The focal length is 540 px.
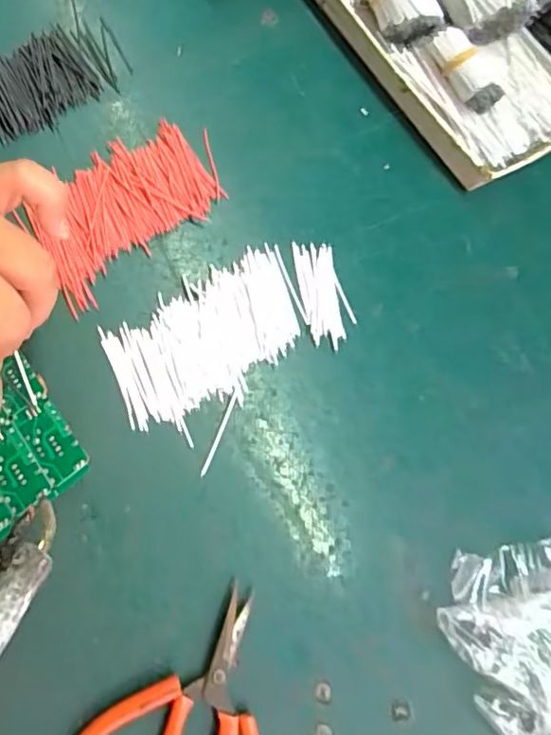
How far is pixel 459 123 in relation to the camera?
1.033ft

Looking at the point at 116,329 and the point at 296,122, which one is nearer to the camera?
the point at 116,329

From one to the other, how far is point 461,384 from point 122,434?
6.87 inches

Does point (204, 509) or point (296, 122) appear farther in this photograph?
point (296, 122)

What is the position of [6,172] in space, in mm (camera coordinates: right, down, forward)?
(-105, -75, 183)

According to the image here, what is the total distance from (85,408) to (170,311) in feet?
0.207

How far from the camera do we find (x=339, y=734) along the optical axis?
11.30 inches

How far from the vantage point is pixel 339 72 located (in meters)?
0.318

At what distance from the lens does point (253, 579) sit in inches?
10.95

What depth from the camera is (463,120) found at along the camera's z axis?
1.035ft

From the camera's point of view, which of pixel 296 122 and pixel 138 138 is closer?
pixel 138 138

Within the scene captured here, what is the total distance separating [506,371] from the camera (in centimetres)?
32.7

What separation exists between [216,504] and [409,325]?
13.5 centimetres

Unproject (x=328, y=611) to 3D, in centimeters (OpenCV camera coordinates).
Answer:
(1.6, 10.1, 28.9)

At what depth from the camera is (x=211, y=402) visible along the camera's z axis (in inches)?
10.91

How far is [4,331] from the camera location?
19.2 centimetres

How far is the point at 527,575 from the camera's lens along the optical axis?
0.313 m

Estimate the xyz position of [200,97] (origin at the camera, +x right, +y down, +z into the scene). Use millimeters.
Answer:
(-43, -159, 289)

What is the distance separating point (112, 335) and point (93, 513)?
8.1 cm

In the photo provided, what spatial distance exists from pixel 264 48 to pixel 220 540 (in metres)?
0.273

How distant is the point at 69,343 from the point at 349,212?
0.169m
